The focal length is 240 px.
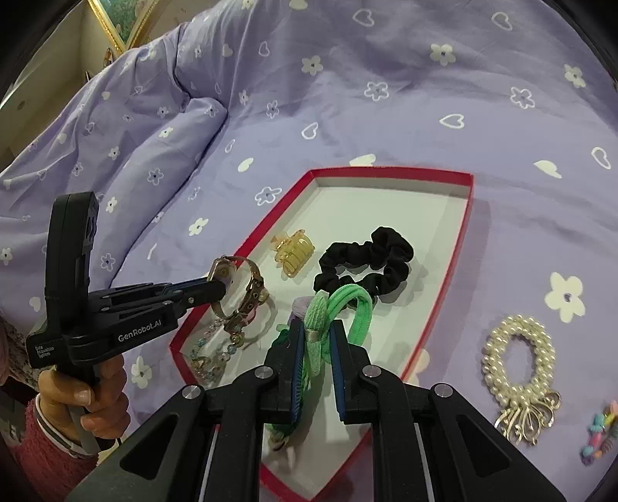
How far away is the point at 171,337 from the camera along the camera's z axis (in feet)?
0.809

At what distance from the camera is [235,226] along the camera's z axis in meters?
0.322

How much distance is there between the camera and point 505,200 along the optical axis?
0.164 metres

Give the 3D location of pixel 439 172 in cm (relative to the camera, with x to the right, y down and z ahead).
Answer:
(12.1, -9.0, 19.4)

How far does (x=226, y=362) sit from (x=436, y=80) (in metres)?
0.468

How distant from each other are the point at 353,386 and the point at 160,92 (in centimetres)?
96.1

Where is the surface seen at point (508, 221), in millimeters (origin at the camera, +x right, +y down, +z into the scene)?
(172, -39, 155)

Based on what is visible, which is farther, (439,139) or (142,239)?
(142,239)

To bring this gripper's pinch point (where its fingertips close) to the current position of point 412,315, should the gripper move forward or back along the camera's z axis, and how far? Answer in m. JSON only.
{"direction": "forward", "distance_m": 0.027}

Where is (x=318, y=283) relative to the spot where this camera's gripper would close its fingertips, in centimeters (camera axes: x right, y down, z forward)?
(0.2, -2.2, 6.4)

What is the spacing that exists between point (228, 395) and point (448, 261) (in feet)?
0.569

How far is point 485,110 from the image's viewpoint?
21.0cm

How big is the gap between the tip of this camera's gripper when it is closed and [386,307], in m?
0.067

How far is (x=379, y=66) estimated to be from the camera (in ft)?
0.922

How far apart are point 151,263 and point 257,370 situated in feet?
1.382

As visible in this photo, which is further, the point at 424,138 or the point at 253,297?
the point at 424,138

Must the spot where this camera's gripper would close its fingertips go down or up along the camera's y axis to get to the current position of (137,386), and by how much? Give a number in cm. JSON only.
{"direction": "down", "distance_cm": 11.1}

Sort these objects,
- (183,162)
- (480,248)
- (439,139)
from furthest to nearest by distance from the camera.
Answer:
(183,162) > (439,139) > (480,248)

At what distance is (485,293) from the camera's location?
0.454ft

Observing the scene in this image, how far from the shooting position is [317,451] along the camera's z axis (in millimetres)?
122

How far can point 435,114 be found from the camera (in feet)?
0.820

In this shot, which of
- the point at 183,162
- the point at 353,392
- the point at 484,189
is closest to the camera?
the point at 353,392

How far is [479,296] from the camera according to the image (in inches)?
5.50

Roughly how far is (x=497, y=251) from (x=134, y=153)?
799mm

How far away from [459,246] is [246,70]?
0.585 m

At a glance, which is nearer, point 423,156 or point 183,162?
point 423,156

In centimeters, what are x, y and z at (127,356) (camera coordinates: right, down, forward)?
(-25.9, 12.7, 23.7)
